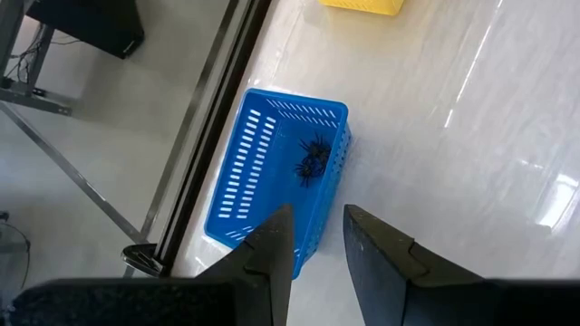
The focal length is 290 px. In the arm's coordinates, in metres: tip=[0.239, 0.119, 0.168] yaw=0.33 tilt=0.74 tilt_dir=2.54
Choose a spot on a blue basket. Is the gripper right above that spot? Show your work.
Blue basket: pixel (271, 172)
Spot straight below the gripper: (400, 225)
Offset right in the image ≈ -0.132 m
Offset up in the image ≈ 0.060 m
Image right, in the arm's axes = (cos(yaw), sin(yaw)) = (cos(0.33), sin(0.33)) = (0.946, 0.324)
Image up, in the arm's axes = (-sin(yaw), cos(yaw)) = (-0.324, 0.946)
Move = offset right · image right + offset up · image up = -0.132 · (0.946, 0.324) + 0.060 · (-0.324, 0.946) = (-0.144, 0.014) m
Goal = tip + move = (0.239, 0.119) + (-0.144, 0.014) = (0.095, 0.133) m
Distance to move = √((-0.144)² + 0.014²) = 0.145 m
Lined up (within 0.02 m)? 0.145 ≥ 0.02, so no
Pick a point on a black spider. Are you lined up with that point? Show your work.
Black spider: pixel (306, 170)
Spot straight below the gripper: (400, 225)
Offset right in the image ≈ -0.087 m
Offset up in the image ≈ 0.057 m
Image right, in the arm's axes = (cos(yaw), sin(yaw)) = (cos(0.33), sin(0.33)) = (0.946, 0.324)
Image up, in the arm's axes = (-sin(yaw), cos(yaw)) = (-0.324, 0.946)
Move = offset right · image right + offset up · image up = -0.087 · (0.946, 0.324) + 0.057 · (-0.324, 0.946) = (-0.101, 0.026) m
Goal = tip + move = (0.239, 0.119) + (-0.101, 0.026) = (0.138, 0.145) m
Distance to move = √((-0.101)² + 0.026²) = 0.104 m
Lined up (within 0.02 m)? 0.104 ≥ 0.02, so no
